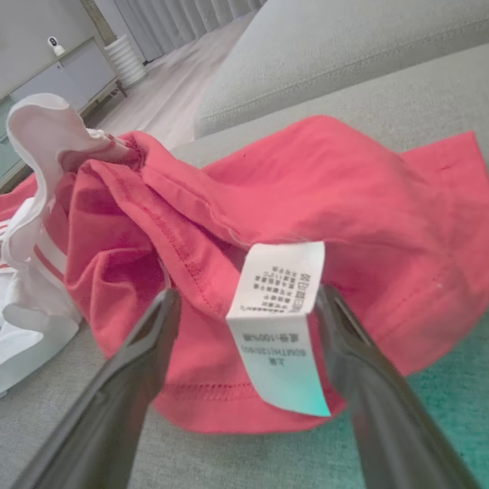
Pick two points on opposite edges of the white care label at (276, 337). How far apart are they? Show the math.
True size ≈ 5.4 cm
Endpoints: (274, 244), (279, 407)
Apparent size = sqrt((279 - 274)^2 + (407 - 244)^2) = 163 px
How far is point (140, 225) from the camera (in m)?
0.152
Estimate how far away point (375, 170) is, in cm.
11.8
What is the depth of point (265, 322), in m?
0.099
